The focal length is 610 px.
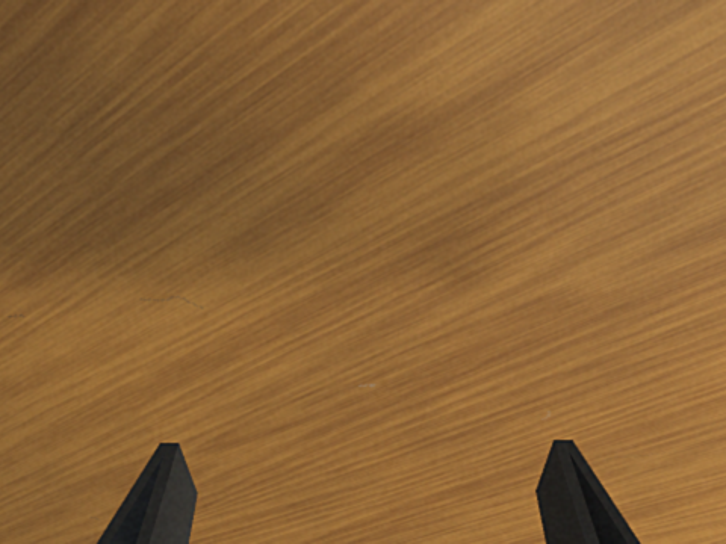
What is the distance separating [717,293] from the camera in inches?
5.80

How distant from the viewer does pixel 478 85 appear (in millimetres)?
112

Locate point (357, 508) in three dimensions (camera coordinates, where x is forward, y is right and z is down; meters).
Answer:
(0.221, -0.002, 0.085)

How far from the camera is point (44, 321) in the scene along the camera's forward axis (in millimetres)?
156

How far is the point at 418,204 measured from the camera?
0.130 meters

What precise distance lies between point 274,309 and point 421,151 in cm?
5.6

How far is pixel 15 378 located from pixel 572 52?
164 mm

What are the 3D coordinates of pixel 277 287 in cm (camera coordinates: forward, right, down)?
(14.7, -2.1, 0.4)

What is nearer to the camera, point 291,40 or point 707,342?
point 291,40

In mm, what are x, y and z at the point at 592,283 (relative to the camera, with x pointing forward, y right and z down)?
(145, 54, 3)

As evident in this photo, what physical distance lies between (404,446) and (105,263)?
0.347 ft

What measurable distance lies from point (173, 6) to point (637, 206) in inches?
3.90

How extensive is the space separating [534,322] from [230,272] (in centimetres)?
7.6

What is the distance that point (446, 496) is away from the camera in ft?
0.705

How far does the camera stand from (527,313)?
0.500 feet

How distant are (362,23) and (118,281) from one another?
8.4cm

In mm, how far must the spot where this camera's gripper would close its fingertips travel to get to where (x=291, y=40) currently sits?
77

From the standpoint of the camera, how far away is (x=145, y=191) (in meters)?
0.129

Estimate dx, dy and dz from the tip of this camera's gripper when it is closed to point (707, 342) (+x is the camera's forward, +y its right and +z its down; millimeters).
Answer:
(48, 89, -17)

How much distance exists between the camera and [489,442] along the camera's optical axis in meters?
0.191

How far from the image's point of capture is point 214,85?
0.113m
